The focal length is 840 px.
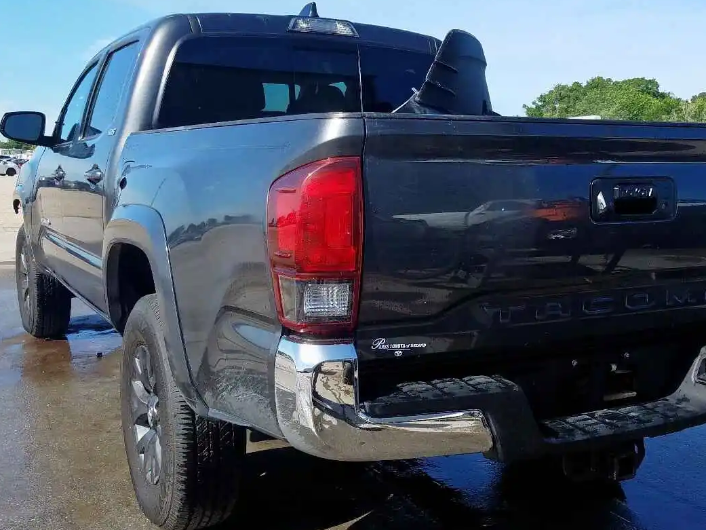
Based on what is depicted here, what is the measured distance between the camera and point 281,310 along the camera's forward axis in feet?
7.91

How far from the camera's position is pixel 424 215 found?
240 centimetres

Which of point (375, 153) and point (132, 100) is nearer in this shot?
point (375, 153)

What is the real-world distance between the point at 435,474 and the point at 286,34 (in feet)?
7.64

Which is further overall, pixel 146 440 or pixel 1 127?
pixel 1 127

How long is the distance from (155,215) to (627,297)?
1751mm

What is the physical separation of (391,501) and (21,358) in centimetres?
370

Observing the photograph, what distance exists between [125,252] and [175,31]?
44.8 inches

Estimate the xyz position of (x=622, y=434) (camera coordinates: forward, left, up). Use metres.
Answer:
(2.63, -0.87, -0.55)

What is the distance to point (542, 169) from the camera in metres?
2.57

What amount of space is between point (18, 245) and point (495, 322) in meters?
5.42

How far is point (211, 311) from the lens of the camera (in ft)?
9.13

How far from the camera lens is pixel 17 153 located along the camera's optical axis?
64499 mm

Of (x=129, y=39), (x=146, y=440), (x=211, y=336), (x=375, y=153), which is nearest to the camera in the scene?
(x=375, y=153)

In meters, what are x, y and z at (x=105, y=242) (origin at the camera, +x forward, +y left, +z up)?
(3.78, 1.10, 0.10)

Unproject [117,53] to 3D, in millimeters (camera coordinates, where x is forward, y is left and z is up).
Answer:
(4683, 1278, 1147)

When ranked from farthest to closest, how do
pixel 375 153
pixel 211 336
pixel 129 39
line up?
pixel 129 39 → pixel 211 336 → pixel 375 153

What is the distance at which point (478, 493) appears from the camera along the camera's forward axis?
376 cm

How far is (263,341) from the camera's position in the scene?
250 cm

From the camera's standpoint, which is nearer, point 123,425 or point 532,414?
point 532,414

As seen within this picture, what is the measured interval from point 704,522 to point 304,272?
88.7 inches

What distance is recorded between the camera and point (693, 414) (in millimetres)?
2779

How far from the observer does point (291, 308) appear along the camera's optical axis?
7.80 feet
